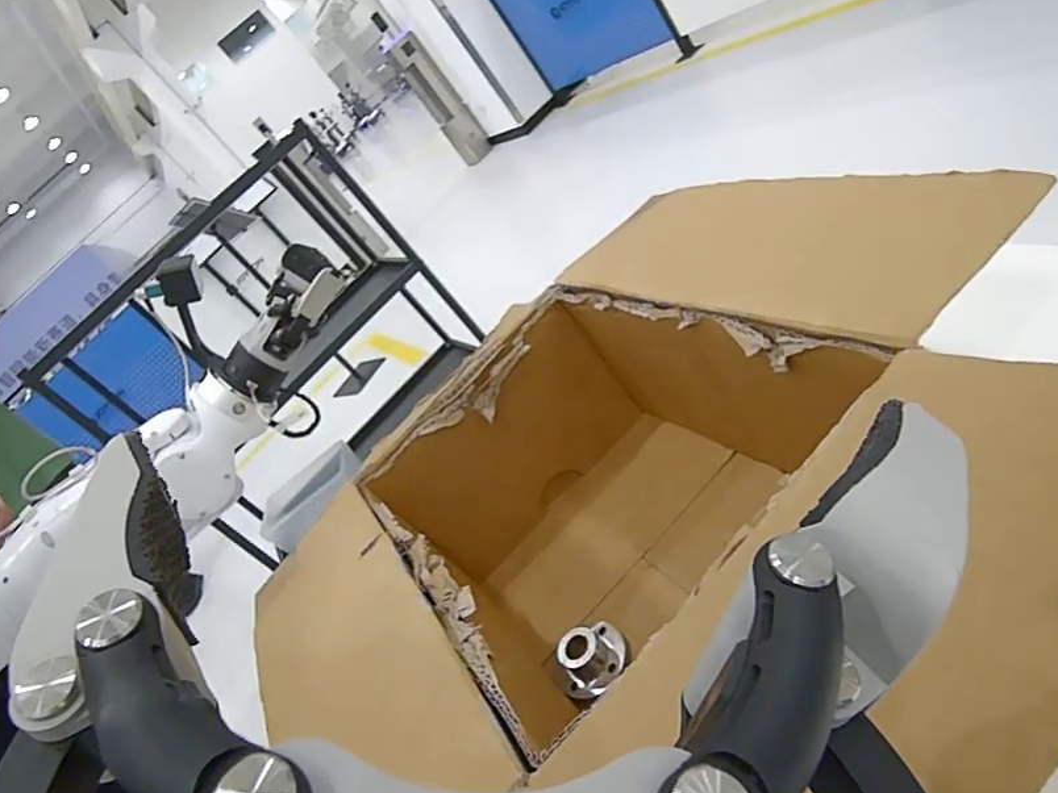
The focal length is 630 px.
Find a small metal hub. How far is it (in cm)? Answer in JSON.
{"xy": [591, 655], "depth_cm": 41.2}
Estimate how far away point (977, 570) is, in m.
0.188
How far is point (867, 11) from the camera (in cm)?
247.6
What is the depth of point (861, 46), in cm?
230.2
